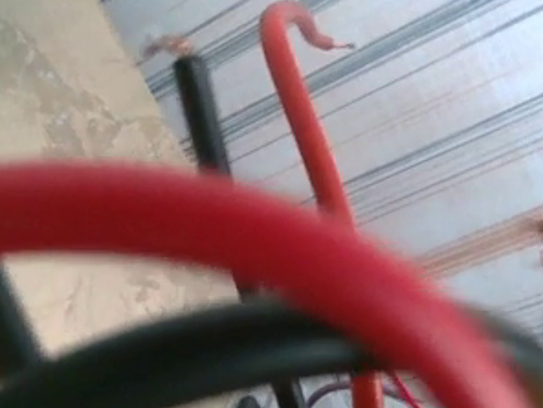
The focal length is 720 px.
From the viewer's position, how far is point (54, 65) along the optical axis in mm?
554

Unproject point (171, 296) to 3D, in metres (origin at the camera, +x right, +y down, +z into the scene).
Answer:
(-0.081, 0.075, 0.572)

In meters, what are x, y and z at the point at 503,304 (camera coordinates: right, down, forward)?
(0.244, 0.107, 0.773)

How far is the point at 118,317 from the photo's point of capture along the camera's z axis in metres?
0.498

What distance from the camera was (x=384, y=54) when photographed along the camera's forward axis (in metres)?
0.711

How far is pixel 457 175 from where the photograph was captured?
73.6cm

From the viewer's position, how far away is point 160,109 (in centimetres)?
69.1

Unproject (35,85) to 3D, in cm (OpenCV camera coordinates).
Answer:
(-17.4, -8.7, 51.9)

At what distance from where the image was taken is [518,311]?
0.772 meters

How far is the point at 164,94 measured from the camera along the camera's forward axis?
0.764m

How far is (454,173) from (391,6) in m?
0.176

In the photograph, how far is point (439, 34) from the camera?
2.280 ft

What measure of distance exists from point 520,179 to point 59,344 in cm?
48.9

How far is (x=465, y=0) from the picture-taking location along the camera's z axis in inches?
26.85
